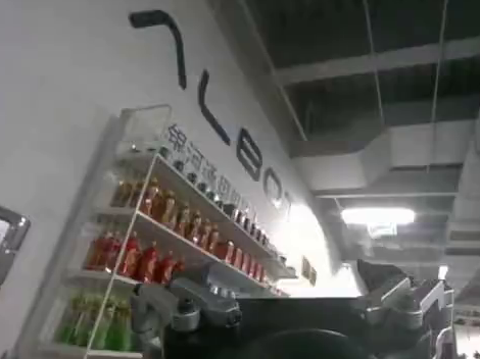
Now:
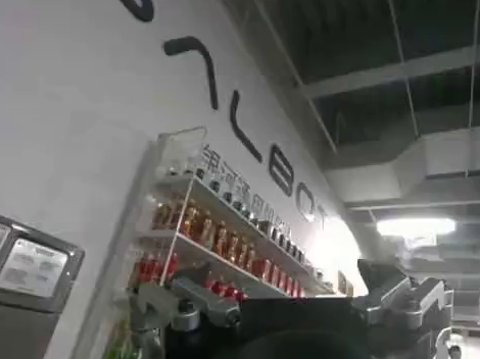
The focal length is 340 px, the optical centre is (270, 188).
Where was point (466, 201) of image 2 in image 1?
[425, 193]
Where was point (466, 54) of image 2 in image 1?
[432, 51]
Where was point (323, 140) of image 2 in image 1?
[293, 127]
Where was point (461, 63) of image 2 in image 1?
[427, 60]
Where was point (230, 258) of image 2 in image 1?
[192, 239]
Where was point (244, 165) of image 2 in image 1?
[211, 147]
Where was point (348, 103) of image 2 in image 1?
[319, 92]
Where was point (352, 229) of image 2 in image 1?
[318, 217]
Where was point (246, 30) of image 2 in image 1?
[219, 8]
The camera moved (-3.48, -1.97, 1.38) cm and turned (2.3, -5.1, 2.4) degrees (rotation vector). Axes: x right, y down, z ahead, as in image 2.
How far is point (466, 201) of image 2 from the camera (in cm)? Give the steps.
Match in image 1: (425, 193)
Lens distortion: small
Without the rotation = (425, 193) rotated by (-2.3, 5.1, -2.4) degrees = (464, 200)
Shift in x = 464 − 466 = -2 px, too small to triangulate
Depth by eye ≈ 533.3 cm
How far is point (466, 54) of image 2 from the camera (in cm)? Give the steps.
Match in image 1: (432, 51)
Lens distortion: small
Without the rotation = (432, 51) rotated by (-2.3, 5.1, -2.4) degrees = (462, 53)
Shift in x = 462 − 466 = -4 px, too small to triangulate
Depth by eye ≈ 347.6 cm
